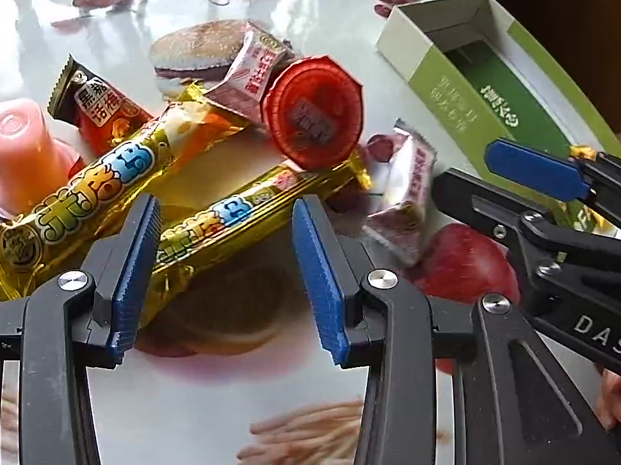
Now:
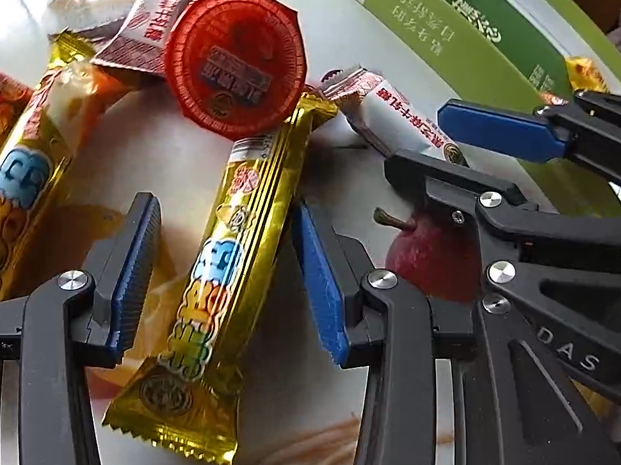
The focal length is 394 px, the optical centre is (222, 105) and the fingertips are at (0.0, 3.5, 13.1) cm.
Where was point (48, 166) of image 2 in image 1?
[151, 163]
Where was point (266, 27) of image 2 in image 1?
[340, 93]
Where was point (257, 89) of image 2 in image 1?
[326, 134]
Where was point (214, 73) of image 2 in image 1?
[299, 116]
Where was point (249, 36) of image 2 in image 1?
[327, 96]
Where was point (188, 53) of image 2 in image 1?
[283, 101]
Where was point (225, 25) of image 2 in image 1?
[311, 85]
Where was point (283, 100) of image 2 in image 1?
[343, 147]
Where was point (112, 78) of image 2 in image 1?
[219, 116]
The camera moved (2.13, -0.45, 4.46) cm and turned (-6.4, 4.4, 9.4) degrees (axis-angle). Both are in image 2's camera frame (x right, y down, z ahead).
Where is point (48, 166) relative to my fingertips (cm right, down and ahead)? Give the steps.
Match in image 1: (151, 163)
Lens distortion: too large to triangulate
Depth by eye ≈ 11.4 cm
Right of the camera ≈ -5.4 cm
Down from the camera ≈ 1.9 cm
Offset = (right, down, depth) - fingertips = (-5.4, 1.9, 11.4) - (0.0, 3.5, 13.1) = (-5.4, -1.6, -1.7) cm
If I closed now, would that point be between the fingertips? no
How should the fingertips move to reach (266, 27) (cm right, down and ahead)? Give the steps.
Match in image 1: (340, 93)
Lens distortion: too large to triangulate
Depth by eye ≈ 12.1 cm
Right of the camera = (x - centre x) · depth / focal length = (266 - 222) · 12.1 / 394 = 1.4 cm
Down from the camera = (y - centre y) · depth / focal length = (27 - 105) · 12.1 / 394 = -2.4 cm
Offset = (right, down, depth) - fingertips = (1.4, -2.4, 12.1) - (0.0, 3.5, 13.1) = (1.4, -5.9, -1.0) cm
If I closed now, would that point be between the fingertips? no
